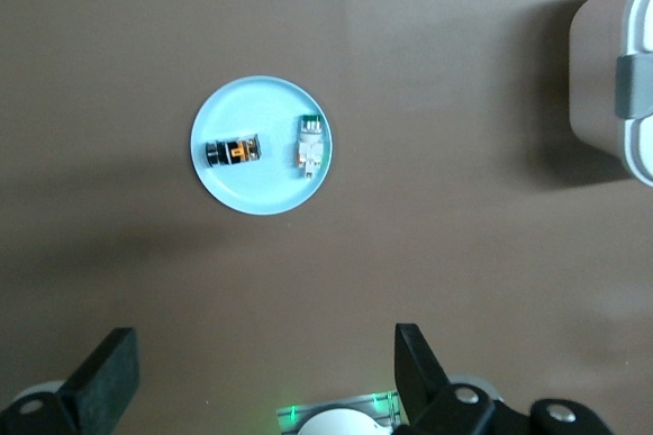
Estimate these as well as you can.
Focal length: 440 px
Any idea how wide the light blue plate is? 18.7 cm
Could you estimate how far the white box is from the camera? 43.7 cm
What's the length of the vector from the orange switch at (233, 151) to the white box at (619, 75)? 43.1 cm
What is the distance between the camera and the orange switch? 55.5 cm
